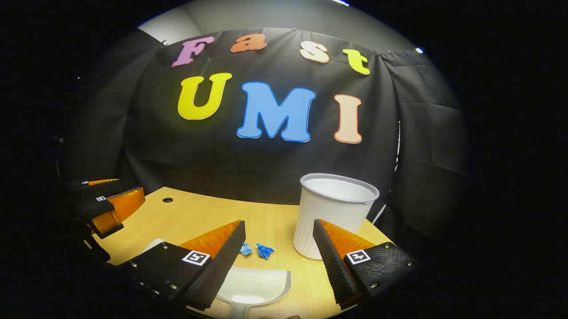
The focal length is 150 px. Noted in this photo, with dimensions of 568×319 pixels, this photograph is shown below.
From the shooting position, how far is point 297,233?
368 millimetres

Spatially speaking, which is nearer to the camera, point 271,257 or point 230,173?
point 271,257

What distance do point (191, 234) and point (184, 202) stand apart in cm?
20.4

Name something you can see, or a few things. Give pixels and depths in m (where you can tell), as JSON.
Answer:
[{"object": "white dustpan", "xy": [254, 287]}, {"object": "trash", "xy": [260, 250], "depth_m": 0.327}]

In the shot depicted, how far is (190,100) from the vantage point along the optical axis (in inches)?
19.14

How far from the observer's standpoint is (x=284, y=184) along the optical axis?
0.64 metres

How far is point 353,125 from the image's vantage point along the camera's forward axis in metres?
0.63

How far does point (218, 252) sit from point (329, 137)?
2.086ft

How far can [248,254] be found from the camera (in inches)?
12.62

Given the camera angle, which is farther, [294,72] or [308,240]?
[294,72]

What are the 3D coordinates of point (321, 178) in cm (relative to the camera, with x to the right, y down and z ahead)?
(10.7, 5.3, 40.9)

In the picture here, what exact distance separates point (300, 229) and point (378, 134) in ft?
2.27

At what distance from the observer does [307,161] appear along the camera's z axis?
2.066 feet

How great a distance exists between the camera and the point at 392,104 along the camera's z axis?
64.2cm

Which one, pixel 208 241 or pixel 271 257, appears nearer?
pixel 208 241

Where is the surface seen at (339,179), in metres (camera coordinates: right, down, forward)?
(0.168, 0.058, 0.413)

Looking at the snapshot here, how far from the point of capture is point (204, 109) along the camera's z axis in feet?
1.68

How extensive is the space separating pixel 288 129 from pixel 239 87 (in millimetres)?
310
